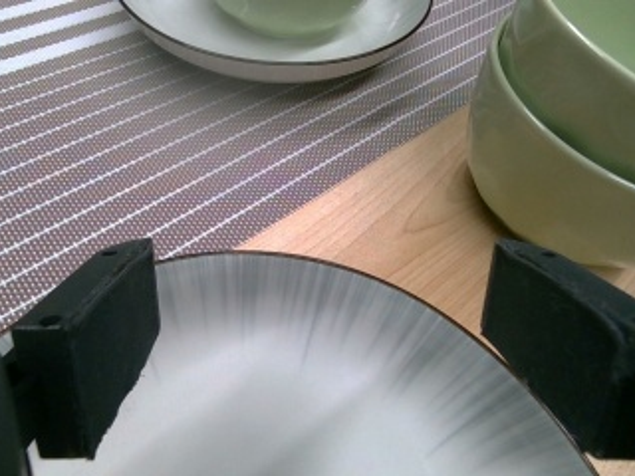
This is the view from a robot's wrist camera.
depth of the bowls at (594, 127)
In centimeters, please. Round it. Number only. 13
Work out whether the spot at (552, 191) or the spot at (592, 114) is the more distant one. spot at (552, 191)
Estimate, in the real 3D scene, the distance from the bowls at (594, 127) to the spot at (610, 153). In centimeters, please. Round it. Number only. 1
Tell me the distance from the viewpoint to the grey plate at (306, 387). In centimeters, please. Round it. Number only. 14
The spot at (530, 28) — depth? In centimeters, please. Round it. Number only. 14
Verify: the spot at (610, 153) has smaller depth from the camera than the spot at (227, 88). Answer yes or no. Yes
